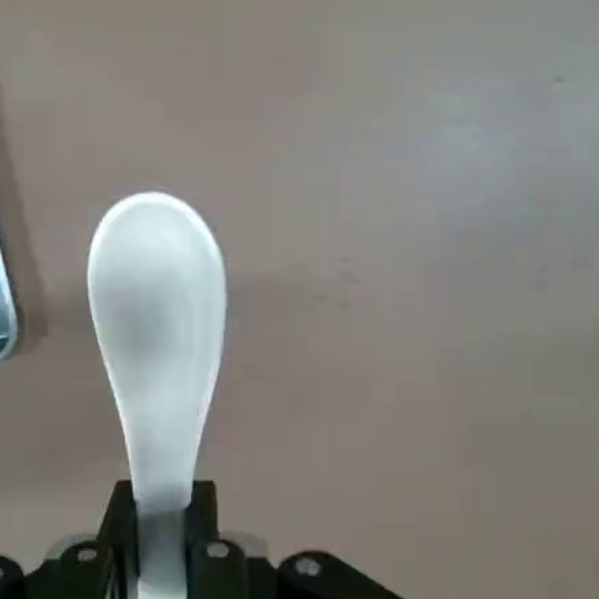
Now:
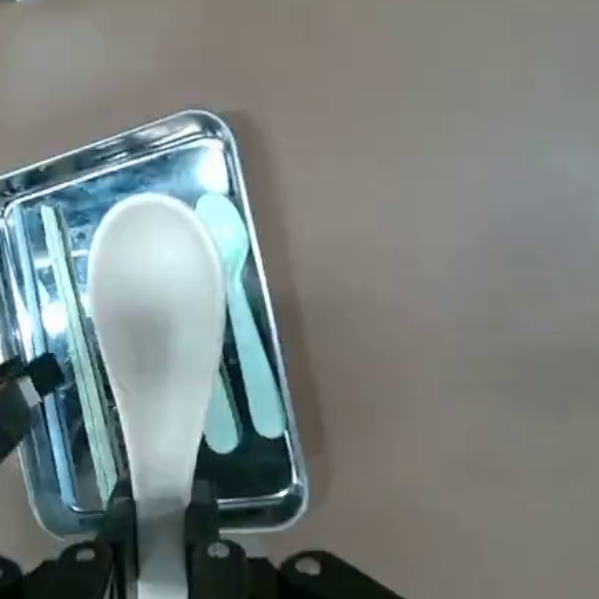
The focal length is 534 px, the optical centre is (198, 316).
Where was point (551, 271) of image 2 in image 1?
[203, 131]
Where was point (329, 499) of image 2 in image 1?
[44, 338]
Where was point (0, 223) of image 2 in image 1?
out of view
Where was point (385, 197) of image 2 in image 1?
[77, 65]
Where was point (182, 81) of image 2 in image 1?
out of view
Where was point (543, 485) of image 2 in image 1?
hidden
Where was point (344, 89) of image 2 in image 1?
out of view
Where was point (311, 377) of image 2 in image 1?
[25, 230]
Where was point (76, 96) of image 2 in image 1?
out of view
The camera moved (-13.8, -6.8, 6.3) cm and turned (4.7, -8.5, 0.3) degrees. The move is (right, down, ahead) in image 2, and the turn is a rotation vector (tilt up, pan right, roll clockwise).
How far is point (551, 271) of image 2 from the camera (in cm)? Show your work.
In image 1: (203, 131)
Lens distortion: small
Without the rotation = (203, 131) rotated by (-4.7, 8.5, -0.3) degrees = (281, 177)
Disparity in x = 281 - 551 = -270 px
Pixels from centre = 281 - 198 = 83 px
Depth = (focal length · move right - pixels from centre · move ahead) / disparity = (534 · (-13.8) - 83 · 6.3) / (-270) = (-7369.2 - 522.9) / (-270) = -7892.1 / (-270) = 29.2 cm
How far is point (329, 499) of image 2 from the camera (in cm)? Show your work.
In image 1: (44, 338)
Lens distortion: small
Without the rotation = (44, 338) rotated by (-4.7, 8.5, -0.3) degrees = (126, 381)
Disparity in x = 126 - 329 = -203 px
Pixels from centre = 126 - 198 = -72 px
Depth = (focal length · move right - pixels from centre · move ahead) / disparity = (534 · (-13.8) - (-72) · 6.3) / (-203) = (-7369.2 - (-453.6)) / (-203) = -6915.6 / (-203) = 34.1 cm
